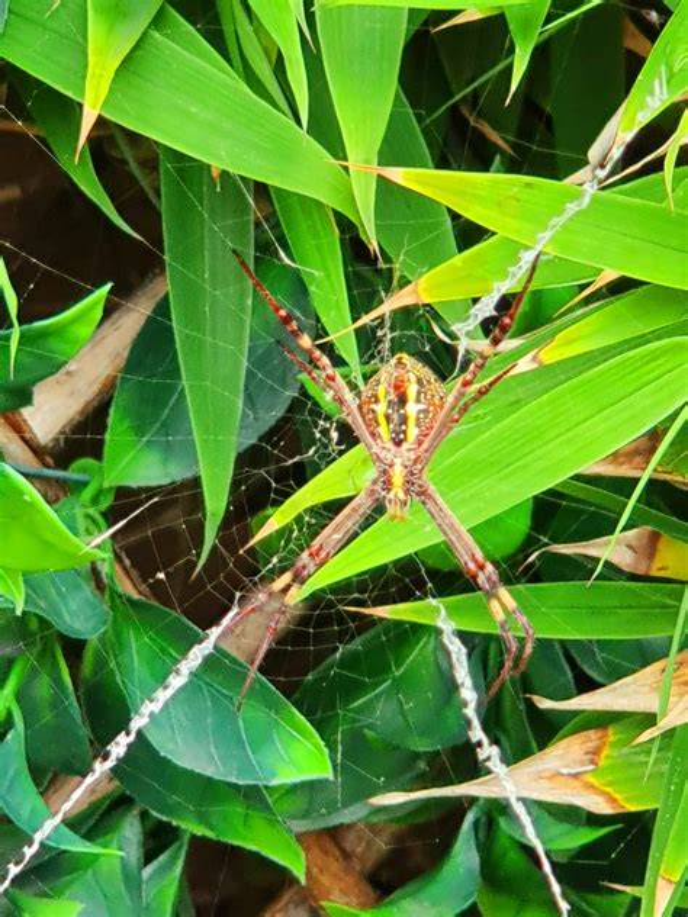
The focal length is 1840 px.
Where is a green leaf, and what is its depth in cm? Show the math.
Location: (208, 315)
Edge pixels: (199, 164), (205, 559)
Size in the image = sqrt((205 - 199)**2 + (559 - 164)**2) = 395 px
Physical size ~ 4.4 cm
Distance from the camera = focal length * physical size / size in the image = 1840 * 4.4 / 395 = 20.5 cm
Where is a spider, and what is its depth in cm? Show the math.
Location: (399, 469)
Edge pixels: (386, 364), (491, 695)
Size in the image = sqrt((491 - 386)**2 + (695 - 364)**2) = 347 px
Physical size ~ 3.9 cm
Distance from the camera = focal length * physical size / size in the image = 1840 * 3.9 / 347 = 20.7 cm
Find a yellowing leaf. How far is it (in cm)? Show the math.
Location: (574, 775)
Edge pixels: (370, 801), (664, 761)
Size in the image = sqrt((664 - 370)**2 + (801 - 761)**2) = 297 px
Physical size ~ 3.4 cm
Distance from the camera = focal length * physical size / size in the image = 1840 * 3.4 / 297 = 21.1 cm
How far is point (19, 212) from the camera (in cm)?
26.1
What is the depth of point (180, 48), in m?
0.183
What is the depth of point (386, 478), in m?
0.210
